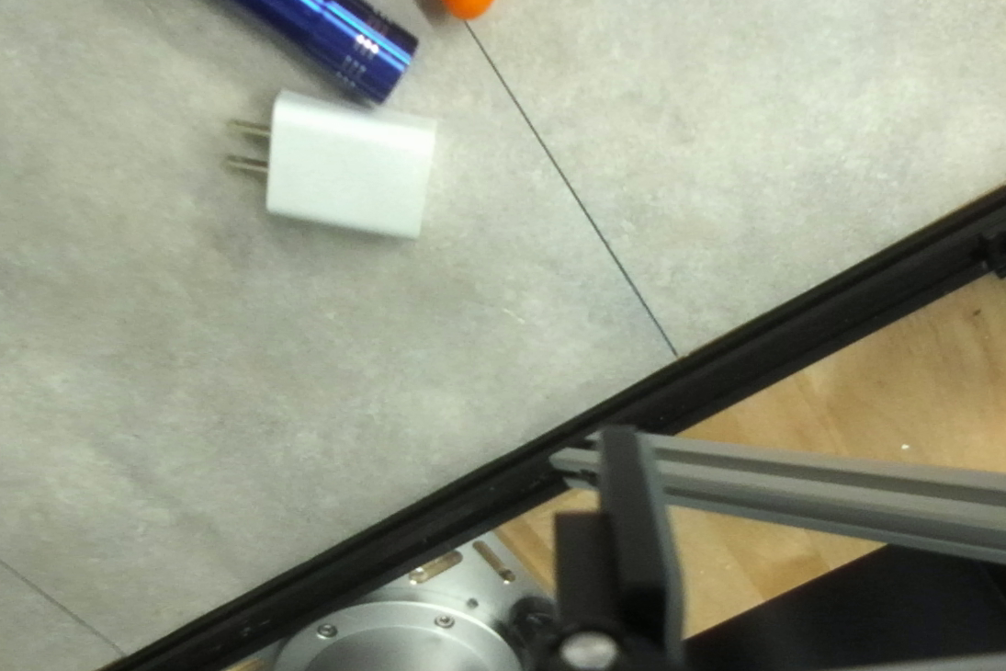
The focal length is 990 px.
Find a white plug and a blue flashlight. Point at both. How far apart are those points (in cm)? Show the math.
White plug: pixel (344, 167), depth ≈ 32.5 cm
Blue flashlight: pixel (363, 47), depth ≈ 30.9 cm
Gap across the image ≈ 3.4 cm
Depth gap = 32.5 − 30.9 = 1.6 cm
Distance = √(gap across the image² + depth gap²) = √(3.4² + 1.6²) = 3.8 cm
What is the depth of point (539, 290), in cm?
38.3
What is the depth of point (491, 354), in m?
0.40
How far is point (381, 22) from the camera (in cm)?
31.0
